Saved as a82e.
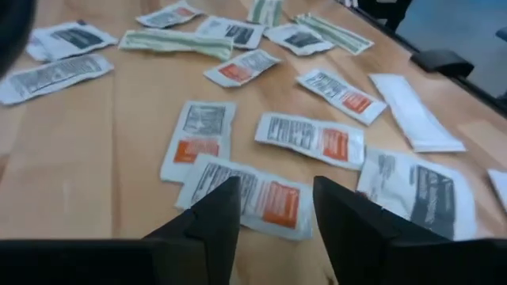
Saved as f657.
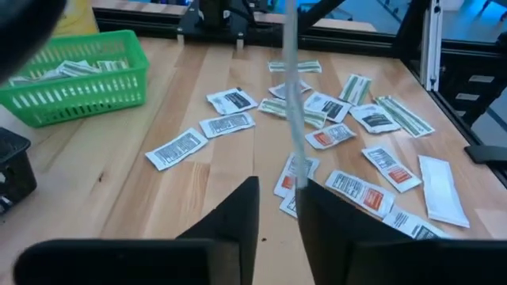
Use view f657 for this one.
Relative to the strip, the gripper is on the left.
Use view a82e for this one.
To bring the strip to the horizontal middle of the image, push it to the right.
